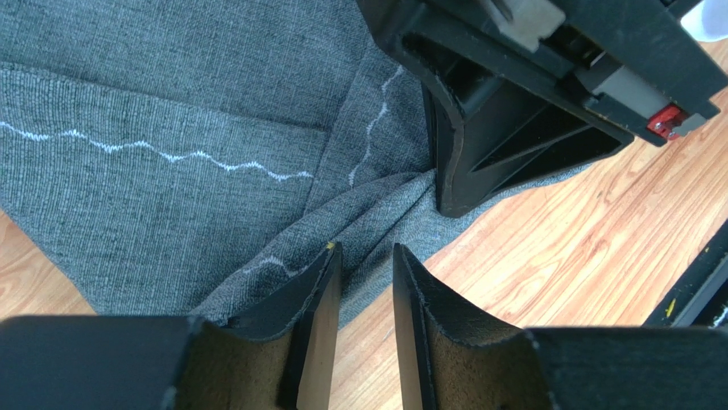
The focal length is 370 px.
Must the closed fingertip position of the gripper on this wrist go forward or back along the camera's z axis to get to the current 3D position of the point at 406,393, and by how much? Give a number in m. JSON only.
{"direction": "back", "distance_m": 0.050}

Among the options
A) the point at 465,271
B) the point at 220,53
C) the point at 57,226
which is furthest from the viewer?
the point at 465,271

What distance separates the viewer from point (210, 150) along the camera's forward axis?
0.163m

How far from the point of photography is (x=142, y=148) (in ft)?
0.508

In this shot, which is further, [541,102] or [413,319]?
[541,102]

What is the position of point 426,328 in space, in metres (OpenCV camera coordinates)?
(0.011, 0.024, 0.073)

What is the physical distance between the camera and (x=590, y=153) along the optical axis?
0.424ft

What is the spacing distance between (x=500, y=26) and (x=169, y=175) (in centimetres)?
14.4

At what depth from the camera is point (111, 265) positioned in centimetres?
15.2

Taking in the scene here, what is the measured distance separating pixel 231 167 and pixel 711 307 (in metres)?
0.313

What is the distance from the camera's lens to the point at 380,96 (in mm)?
177

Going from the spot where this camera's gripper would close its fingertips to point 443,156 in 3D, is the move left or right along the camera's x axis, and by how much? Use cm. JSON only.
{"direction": "right", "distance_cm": 2.8}

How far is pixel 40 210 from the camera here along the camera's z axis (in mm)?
143

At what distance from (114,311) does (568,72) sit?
18.4cm

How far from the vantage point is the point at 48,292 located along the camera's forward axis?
0.510ft

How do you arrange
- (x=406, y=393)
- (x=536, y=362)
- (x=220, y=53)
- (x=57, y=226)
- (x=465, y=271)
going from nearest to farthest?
1. (x=536, y=362)
2. (x=406, y=393)
3. (x=57, y=226)
4. (x=220, y=53)
5. (x=465, y=271)

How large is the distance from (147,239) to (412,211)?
0.375 ft

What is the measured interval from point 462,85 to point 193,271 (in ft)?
0.443

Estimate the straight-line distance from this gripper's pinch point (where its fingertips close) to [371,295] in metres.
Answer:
0.026

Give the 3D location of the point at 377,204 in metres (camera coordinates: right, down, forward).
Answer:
(0.004, -0.002, 0.158)

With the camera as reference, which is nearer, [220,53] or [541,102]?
[541,102]

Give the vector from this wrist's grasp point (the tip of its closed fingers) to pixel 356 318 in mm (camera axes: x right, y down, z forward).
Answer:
(-5, 36, 36)

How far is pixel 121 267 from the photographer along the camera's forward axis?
153mm

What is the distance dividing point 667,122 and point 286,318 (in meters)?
0.113

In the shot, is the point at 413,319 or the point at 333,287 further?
the point at 333,287

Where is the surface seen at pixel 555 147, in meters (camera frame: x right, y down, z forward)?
(0.070, -0.023, 0.138)

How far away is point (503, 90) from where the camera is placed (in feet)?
0.357
